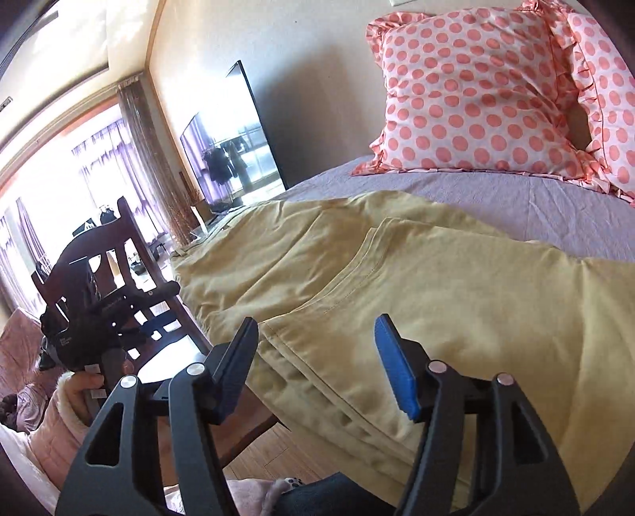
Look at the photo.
[request] Which object, point column 461, row 120 or point column 420, row 110, has more distance to the camera? Reply in plain English.
[reply] Point column 420, row 110, by depth.
[request] How far is it from the lilac bed at column 495, row 195 over to point column 303, row 407? Reply in plain English.
[reply] Looks like 337 millimetres.
[request] ok so point column 169, row 221 and the lilac bed at column 495, row 195, which one is further away from the camera in this shot
Reply in plain English.
[reply] It's point column 169, row 221.
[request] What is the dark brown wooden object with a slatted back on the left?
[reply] A chair
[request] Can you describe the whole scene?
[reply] This is a bright bedroom with a lilac-sheeted bed, ruffled polka-dot pillows and a folded yellow cloth on it. A wooden chair and a screen stand beyond the bed, near a curtained window. At the left, a person's hand holds a black device, and black gripper jaws with a blue tip show in the foreground.
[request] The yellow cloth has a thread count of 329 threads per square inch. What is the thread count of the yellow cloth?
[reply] The yellow cloth has a thread count of 329 threads per square inch.
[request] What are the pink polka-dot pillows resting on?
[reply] The bed
